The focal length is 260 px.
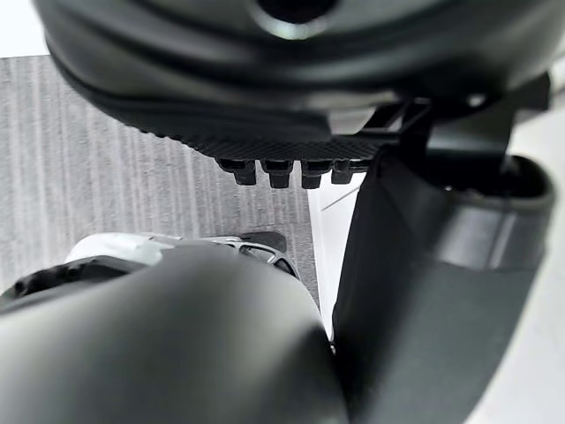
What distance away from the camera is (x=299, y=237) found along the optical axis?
2.092 feet

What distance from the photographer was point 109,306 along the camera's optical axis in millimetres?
74

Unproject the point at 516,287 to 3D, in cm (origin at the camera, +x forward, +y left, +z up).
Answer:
(4.6, -3.9, -1.1)

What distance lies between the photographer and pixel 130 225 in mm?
582

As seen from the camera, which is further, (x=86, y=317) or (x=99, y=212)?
(x=99, y=212)

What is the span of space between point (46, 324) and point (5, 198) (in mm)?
736

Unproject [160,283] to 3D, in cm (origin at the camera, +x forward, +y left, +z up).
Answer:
(8.8, 4.5, -1.9)

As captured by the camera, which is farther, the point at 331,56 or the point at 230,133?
the point at 230,133

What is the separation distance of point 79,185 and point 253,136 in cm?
68.1

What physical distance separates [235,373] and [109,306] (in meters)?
0.042

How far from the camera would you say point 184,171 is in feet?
1.980

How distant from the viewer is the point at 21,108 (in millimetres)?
558

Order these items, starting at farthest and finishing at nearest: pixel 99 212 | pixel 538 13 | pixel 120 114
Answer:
pixel 99 212 → pixel 120 114 → pixel 538 13

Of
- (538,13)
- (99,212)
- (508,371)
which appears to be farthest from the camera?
(99,212)

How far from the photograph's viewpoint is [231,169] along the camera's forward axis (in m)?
0.120

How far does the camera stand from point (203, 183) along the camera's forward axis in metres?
0.608

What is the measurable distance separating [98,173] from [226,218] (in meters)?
0.290

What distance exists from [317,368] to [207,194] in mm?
583

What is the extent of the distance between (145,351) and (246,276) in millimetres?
40

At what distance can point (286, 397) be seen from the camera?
0.064m

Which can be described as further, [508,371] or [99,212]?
[99,212]

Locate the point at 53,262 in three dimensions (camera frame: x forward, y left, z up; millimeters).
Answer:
(558, 512, -78)

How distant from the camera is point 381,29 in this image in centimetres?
4.1
